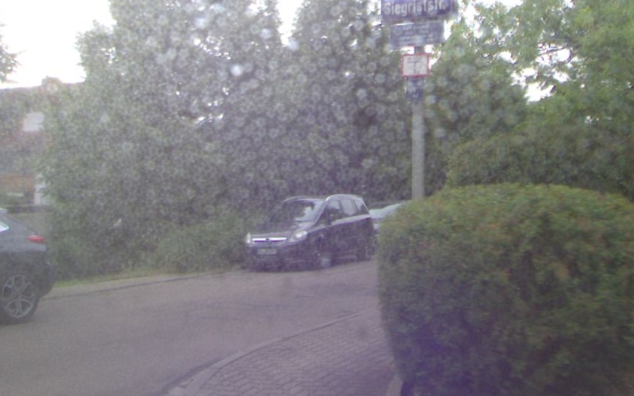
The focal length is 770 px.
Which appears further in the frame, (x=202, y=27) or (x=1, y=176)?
(x=1, y=176)

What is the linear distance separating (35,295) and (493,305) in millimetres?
7023

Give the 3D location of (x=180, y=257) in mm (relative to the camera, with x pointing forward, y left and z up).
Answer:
(17091, 3044, -1284)

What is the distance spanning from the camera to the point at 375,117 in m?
29.4

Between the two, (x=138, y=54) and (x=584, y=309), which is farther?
(x=138, y=54)

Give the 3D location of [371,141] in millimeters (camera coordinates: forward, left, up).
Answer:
(29385, -2059, 2073)

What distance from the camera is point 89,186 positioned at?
21.4 m

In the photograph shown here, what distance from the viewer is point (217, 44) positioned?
22387 millimetres

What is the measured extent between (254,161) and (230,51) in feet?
10.0

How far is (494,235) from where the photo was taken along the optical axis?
4266 mm

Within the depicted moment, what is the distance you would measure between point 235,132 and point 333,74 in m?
9.28

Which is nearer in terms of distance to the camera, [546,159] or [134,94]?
[546,159]

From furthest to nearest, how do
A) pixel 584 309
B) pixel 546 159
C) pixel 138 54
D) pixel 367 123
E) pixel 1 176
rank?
pixel 1 176
pixel 367 123
pixel 138 54
pixel 546 159
pixel 584 309

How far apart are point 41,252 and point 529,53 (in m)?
6.34

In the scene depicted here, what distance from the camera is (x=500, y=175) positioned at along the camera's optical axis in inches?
288

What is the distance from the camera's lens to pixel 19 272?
9.33 meters

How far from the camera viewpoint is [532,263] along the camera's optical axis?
4366mm

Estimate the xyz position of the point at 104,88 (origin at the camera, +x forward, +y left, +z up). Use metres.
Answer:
(20.49, 5.73, 2.84)

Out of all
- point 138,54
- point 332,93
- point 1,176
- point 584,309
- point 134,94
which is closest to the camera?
point 584,309

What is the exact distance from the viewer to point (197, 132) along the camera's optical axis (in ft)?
68.6

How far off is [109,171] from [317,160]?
21.5 ft

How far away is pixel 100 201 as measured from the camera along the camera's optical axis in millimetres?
21247

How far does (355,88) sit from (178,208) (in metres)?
10.4
